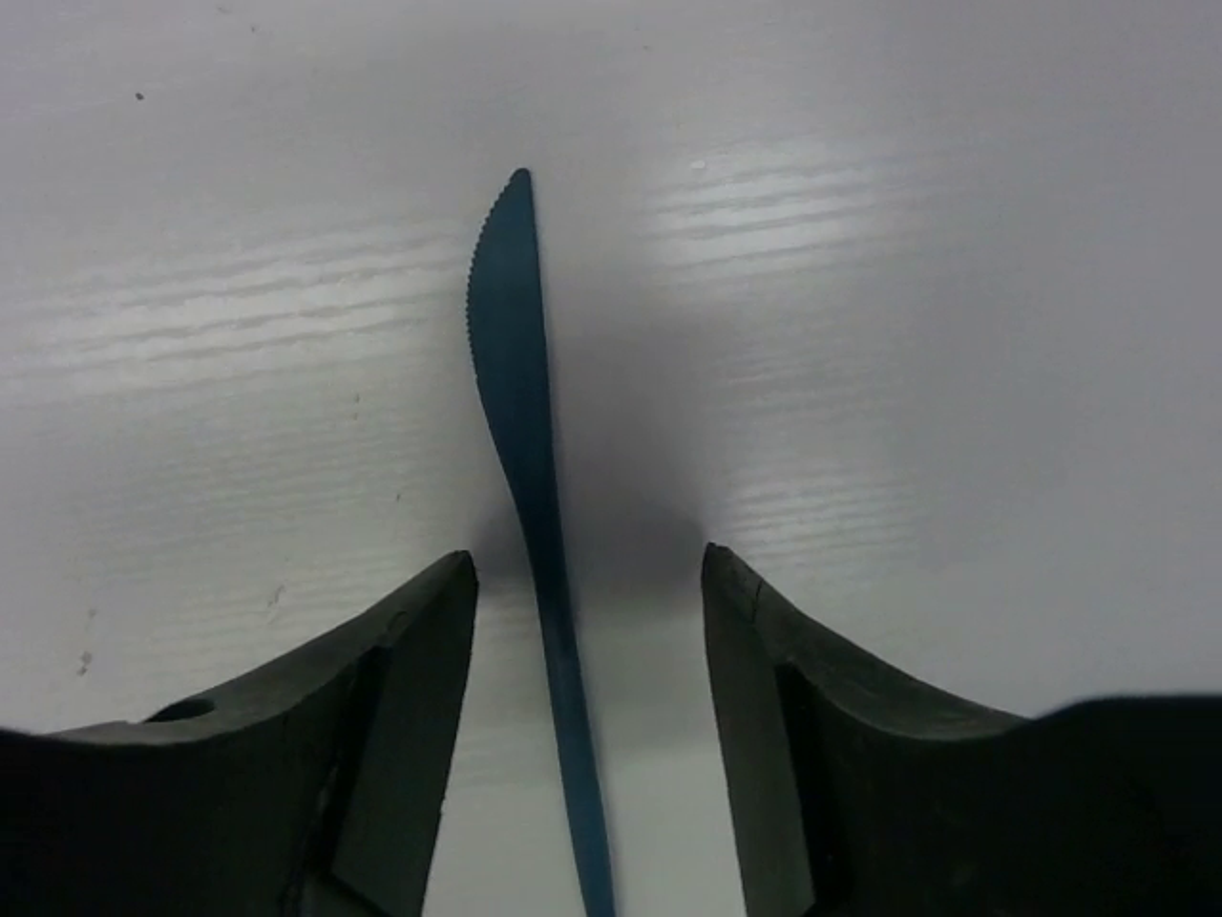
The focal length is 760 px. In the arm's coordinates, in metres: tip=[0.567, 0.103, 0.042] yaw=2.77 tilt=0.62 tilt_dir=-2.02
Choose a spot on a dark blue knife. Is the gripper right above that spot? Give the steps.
Dark blue knife: pixel (506, 329)
Where the gripper would land: (587, 549)
Error right in the picture ≈ -0.013 m
Error up in the picture ≈ 0.045 m
Picture right, in the arm's axes = (cos(yaw), sin(yaw)) = (cos(2.77), sin(2.77)) = (-0.932, 0.363)
Picture up, in the arm's axes = (-sin(yaw), cos(yaw)) = (-0.363, -0.932)
Move = error right · picture right + error up · picture up = -0.013 · (-0.932, 0.363) + 0.045 · (-0.363, -0.932) = (-0.004, -0.047) m
New position = tip + move = (0.567, 0.103) + (-0.004, -0.047) = (0.563, 0.056) m
Length of the move = √((-0.004)² + (-0.047)²) = 0.047 m
Lined up (within 0.02 m)? 0.047 ≥ 0.02, so no
